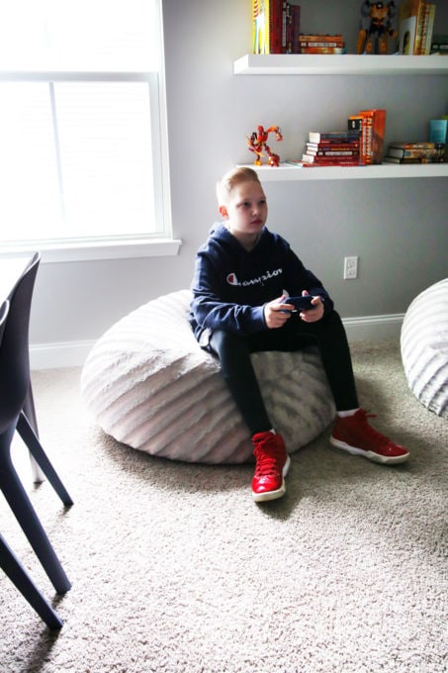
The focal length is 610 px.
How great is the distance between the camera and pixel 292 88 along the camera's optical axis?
263 cm

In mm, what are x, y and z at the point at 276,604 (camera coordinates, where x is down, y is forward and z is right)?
(595, 1352, 117)

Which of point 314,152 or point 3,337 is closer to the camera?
point 3,337

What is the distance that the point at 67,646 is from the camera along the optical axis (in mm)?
1256

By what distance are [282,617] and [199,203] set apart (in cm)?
182

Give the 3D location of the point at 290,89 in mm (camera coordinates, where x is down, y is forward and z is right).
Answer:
(-1068, 2631, 287)

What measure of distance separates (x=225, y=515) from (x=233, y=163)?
160 cm

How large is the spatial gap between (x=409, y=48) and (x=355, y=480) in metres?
1.82

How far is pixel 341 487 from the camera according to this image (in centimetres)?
178

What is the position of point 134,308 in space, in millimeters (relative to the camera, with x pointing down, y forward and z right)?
(-128, 2758, -408)

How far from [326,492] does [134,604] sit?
648mm

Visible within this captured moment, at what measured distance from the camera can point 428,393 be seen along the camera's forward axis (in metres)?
2.19

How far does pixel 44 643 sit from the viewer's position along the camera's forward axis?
1.27 metres

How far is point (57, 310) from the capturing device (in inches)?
106

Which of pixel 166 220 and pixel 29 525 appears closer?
pixel 29 525

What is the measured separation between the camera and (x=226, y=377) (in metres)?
1.86

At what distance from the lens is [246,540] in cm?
156

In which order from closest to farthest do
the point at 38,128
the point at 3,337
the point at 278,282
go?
the point at 3,337 → the point at 278,282 → the point at 38,128

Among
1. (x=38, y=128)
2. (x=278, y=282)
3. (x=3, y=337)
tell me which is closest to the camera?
(x=3, y=337)

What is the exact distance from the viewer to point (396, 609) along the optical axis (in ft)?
4.38

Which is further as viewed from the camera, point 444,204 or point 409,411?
point 444,204

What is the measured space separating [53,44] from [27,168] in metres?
0.51

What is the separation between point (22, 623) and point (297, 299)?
1.11 metres
